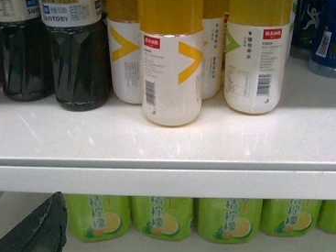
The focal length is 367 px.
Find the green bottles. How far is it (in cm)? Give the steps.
Location: (226, 215)
Endpoints: (197, 220), (259, 220)
Size in the image = 259 − 197 = 62 px
Real size ≈ 9.6 cm
Distance = focal length × real size / size in the image = 367 × 9.6 / 62 = 56.8 cm
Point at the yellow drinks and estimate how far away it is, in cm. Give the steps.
Location: (171, 28)
Endpoints: (142, 30), (201, 30)
Size in the image = 201 − 142 = 59 px
Real size ≈ 5.7 cm
Distance = focal length × real size / size in the image = 367 × 5.7 / 59 = 35.5 cm
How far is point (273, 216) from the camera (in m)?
0.57
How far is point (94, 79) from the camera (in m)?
0.41
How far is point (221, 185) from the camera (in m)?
0.34
